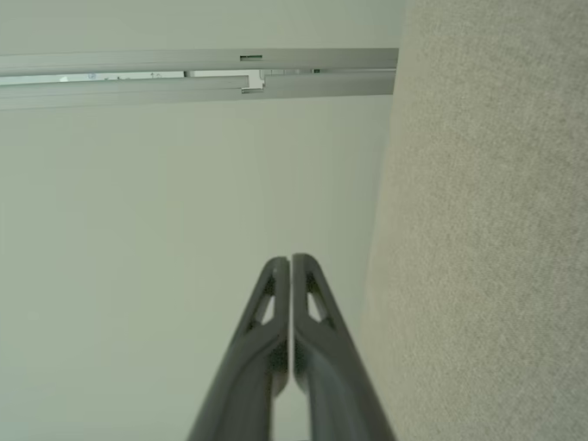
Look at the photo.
Question: what's the real distance the table @ (587, 270) to point (480, 137)
(A) 0.17 m
(B) 0.10 m
(C) 0.29 m
Answer: B

Question: what is distance of point (352, 126) to the camera
(A) 0.69 m
(B) 0.40 m
Answer: A

Question: Could you figure out which of the table @ (587, 270) and point (312, 183) is farther away?
(A) the table @ (587, 270)
(B) point (312, 183)
Answer: B

Question: Give an estimate of the distance between point (443, 252) and point (240, 192).
(A) 0.20 m
(B) 0.31 m
(C) 0.48 m
Answer: C

Question: depth of point (240, 192)
(A) 0.29 m
(B) 0.72 m
(C) 0.46 m
(D) 0.18 m
Answer: B

Question: Depth estimate for point (426, 109), please.
(A) 0.31 m
(B) 0.78 m
(C) 0.19 m
(D) 0.49 m
Answer: A

Question: Is point (443, 252) more than 0.46 m from where the picture was taken?
(A) Yes
(B) No
Answer: B

